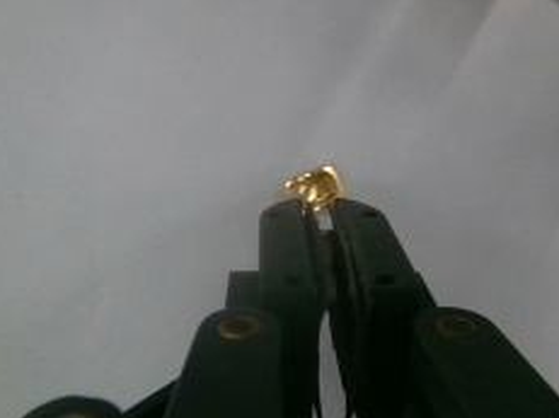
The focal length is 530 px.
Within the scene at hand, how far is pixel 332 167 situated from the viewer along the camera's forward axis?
122mm

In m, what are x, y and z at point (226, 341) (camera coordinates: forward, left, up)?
(0.068, 0.007, -0.017)

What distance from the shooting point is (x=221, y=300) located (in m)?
0.120

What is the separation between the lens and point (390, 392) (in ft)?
0.255

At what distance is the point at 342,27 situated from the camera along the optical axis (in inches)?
4.83

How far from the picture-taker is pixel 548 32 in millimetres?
126

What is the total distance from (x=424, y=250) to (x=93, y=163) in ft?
0.258

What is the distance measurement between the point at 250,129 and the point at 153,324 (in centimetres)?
5.0

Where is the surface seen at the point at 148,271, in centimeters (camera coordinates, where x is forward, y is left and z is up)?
(11.9, 3.0, -1.4)

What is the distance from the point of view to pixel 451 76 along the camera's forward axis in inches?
4.89

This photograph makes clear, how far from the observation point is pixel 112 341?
0.118 meters

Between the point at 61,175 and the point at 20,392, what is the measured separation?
0.164ft

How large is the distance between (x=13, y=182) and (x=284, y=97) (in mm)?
64

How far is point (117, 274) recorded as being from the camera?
4.65 inches

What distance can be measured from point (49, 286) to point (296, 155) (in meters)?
0.063

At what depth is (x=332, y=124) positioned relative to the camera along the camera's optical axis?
0.122 m

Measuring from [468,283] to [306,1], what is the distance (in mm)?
76

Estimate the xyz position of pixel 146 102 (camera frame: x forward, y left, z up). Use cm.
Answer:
(11.9, 3.0, 2.4)
